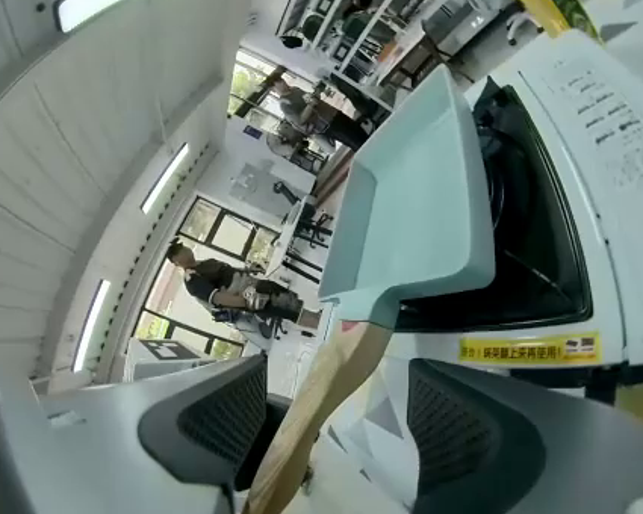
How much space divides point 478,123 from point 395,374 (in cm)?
28.7

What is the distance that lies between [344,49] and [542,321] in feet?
10.407

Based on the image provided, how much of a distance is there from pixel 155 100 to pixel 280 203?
3103mm

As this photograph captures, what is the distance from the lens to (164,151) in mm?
2997

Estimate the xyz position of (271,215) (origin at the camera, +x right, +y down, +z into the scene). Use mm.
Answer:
(-1082, -894, 4894)

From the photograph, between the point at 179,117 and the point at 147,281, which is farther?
the point at 147,281

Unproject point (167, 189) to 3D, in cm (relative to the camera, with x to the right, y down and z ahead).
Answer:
(-301.9, -129.2, 398.7)

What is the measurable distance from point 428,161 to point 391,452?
313 millimetres

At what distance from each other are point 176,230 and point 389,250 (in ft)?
17.733

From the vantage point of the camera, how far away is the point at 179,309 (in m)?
4.425

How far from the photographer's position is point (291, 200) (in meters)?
3.817

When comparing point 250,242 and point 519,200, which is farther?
point 250,242

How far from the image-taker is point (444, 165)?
0.158 metres

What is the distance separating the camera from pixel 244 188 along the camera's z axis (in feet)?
15.584

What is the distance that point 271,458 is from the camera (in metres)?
0.101

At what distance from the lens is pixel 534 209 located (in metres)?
0.103

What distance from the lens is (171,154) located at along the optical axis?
130.88 inches

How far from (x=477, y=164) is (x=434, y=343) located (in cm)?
12.0

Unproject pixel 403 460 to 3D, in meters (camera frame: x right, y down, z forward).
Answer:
(0.084, 0.222, 0.192)

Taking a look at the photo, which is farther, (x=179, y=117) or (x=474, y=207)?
(x=179, y=117)

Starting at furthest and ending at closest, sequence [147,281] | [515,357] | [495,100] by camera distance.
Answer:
1. [147,281]
2. [495,100]
3. [515,357]

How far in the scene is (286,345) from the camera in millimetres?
3483

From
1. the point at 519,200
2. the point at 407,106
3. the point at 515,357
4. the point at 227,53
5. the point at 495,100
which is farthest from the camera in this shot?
the point at 227,53
